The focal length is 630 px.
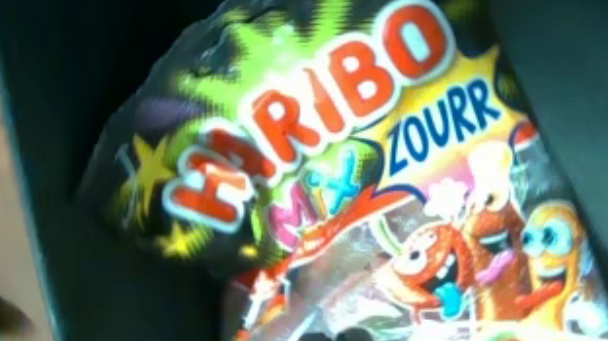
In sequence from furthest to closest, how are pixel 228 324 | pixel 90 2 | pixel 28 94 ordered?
pixel 228 324 → pixel 90 2 → pixel 28 94

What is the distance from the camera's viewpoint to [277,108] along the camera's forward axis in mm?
170

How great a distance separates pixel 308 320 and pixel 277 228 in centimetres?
2.7

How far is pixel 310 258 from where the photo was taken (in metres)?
0.173

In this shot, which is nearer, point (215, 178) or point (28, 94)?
point (28, 94)

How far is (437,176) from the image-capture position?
163 millimetres

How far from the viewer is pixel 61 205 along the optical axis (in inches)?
5.55

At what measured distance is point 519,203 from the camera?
16.2 centimetres

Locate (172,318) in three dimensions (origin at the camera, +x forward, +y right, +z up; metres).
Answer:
(0.171, -0.035, -0.039)

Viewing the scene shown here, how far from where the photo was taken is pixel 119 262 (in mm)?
156

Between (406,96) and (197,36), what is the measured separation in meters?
0.056

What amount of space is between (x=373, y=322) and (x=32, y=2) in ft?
0.373

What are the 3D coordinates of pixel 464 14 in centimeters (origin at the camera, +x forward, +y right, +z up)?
(16.3, 4.2, 4.1)

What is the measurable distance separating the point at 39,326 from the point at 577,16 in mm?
200

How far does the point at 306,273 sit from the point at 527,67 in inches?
3.22

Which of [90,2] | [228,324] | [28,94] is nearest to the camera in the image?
[28,94]

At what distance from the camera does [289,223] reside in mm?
173

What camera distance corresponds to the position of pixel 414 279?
0.541 ft

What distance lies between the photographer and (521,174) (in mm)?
162

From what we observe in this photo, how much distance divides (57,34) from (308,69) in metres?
0.062

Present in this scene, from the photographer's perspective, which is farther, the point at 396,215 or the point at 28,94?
the point at 396,215

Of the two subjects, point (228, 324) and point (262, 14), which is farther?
point (228, 324)

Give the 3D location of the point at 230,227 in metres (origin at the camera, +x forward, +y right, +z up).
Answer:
(0.173, -0.020, -0.015)
